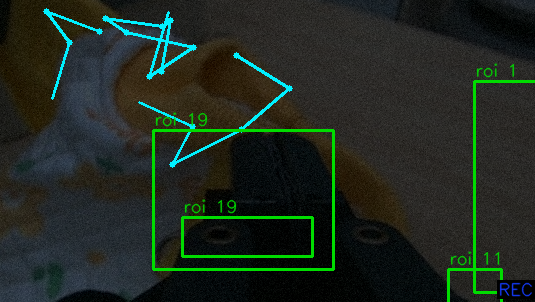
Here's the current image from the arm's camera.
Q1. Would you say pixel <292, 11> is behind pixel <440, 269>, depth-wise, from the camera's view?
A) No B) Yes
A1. B

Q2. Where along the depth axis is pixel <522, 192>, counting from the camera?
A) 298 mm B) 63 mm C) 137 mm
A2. A

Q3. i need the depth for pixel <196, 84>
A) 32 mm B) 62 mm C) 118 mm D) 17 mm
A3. C

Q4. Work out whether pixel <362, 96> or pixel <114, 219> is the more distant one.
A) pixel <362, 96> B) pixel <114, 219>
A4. A

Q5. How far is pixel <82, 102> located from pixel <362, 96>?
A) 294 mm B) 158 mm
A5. A

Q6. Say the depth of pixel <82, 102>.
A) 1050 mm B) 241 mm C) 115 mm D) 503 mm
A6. C

